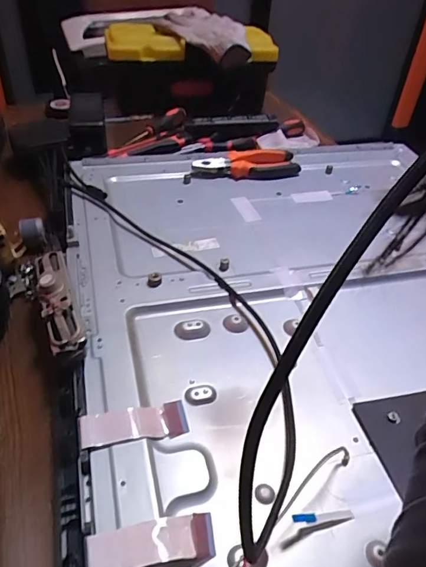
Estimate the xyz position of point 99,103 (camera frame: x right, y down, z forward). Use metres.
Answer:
(-0.197, -0.313, 0.792)

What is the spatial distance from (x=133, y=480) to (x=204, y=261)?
0.252m

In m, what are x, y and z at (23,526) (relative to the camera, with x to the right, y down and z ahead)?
(-0.129, 0.165, 0.310)

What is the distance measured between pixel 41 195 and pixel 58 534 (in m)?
0.436

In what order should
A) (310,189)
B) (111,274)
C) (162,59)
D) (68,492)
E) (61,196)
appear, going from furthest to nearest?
1. (162,59)
2. (310,189)
3. (61,196)
4. (111,274)
5. (68,492)

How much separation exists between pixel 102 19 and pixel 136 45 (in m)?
0.467

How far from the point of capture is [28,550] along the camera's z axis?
0.300m

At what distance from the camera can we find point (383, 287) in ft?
1.620

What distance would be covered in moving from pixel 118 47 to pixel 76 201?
32.0 centimetres

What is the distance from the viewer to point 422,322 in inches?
19.23

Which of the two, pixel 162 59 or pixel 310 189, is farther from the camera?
pixel 162 59

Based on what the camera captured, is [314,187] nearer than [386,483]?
No

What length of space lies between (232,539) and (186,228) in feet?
1.127

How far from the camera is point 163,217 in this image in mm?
556

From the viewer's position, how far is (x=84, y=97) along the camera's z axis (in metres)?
0.764

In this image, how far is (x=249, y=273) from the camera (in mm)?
495

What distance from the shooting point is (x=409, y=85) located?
2.074 meters

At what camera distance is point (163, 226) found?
54.2 centimetres

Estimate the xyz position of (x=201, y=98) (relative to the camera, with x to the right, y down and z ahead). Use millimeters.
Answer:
(-19, -313, 773)

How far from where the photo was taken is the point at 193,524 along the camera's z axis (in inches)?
11.51

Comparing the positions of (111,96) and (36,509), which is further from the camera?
(111,96)

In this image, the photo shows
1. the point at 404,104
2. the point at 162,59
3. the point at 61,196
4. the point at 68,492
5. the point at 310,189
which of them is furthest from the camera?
the point at 404,104

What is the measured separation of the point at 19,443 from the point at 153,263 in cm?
22.1
